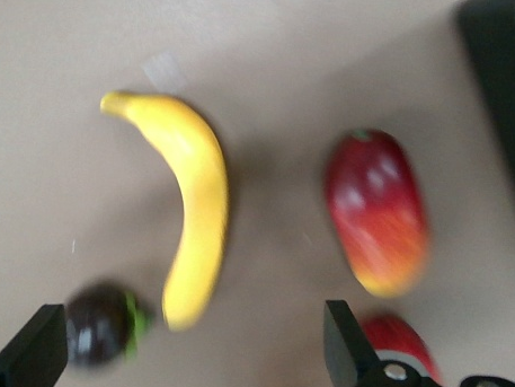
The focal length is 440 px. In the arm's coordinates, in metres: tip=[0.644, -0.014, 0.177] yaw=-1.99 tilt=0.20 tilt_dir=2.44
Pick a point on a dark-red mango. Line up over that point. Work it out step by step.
Dark-red mango: at (379, 210)
Spot straight below the gripper: (222, 175)
Gap right in the picture: about 0.104 m
Gap up in the picture: about -0.016 m
Picture right, in the arm's axes = (cos(yaw), sin(yaw)) = (cos(-1.99), sin(-1.99)) = (-0.407, -0.913)
Picture up, in the arm's axes = (-sin(yaw), cos(yaw)) = (0.913, -0.407)
Move = gap right * picture right + gap up * picture up = 0.104 * (-0.407, -0.913) + (-0.016) * (0.913, -0.407) = (-0.057, -0.088) m
Goal = tip + move = (0.644, -0.014) + (-0.057, -0.088) = (0.587, -0.102) m
Distance to move = sqrt((-0.057)^2 + (-0.088)^2) = 0.105 m
Lined up already (within 0.02 m)? 0.105 >= 0.02, so no
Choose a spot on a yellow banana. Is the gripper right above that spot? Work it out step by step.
Yellow banana: at (194, 199)
Spot straight below the gripper: (222, 175)
Gap right in the picture: about -0.020 m
Gap up in the picture: about -0.017 m
Picture right, in the arm's axes = (cos(yaw), sin(yaw)) = (cos(-1.99), sin(-1.99)) = (-0.407, -0.913)
Picture up, in the arm's axes = (-sin(yaw), cos(yaw)) = (0.913, -0.407)
Move = gap right * picture right + gap up * picture up = -0.020 * (-0.407, -0.913) + (-0.017) * (0.913, -0.407) = (-0.007, 0.025) m
Goal = tip + move = (0.644, -0.014) + (-0.007, 0.025) = (0.637, 0.011) m
Distance to move = sqrt((-0.007)^2 + 0.025^2) = 0.026 m
Lined up (within 0.02 m)? 0.026 >= 0.02, so no
